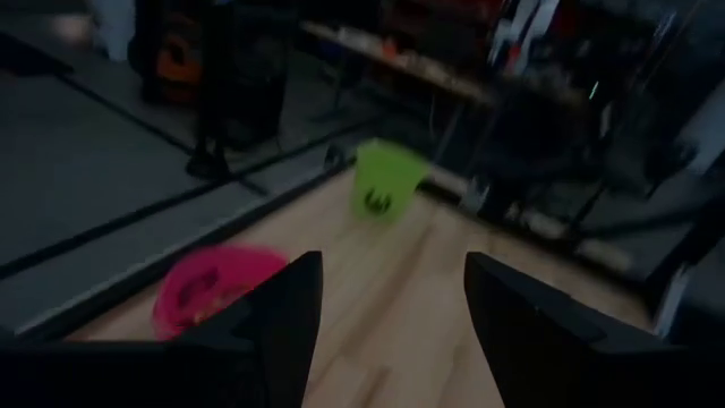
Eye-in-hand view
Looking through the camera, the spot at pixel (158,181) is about 205 cm away.
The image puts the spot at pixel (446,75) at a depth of 315 cm.
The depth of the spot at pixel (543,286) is 8 cm.
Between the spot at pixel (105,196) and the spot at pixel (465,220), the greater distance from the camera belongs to the spot at pixel (105,196).
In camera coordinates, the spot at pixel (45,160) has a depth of 192 cm.
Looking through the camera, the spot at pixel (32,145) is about 199 cm away.
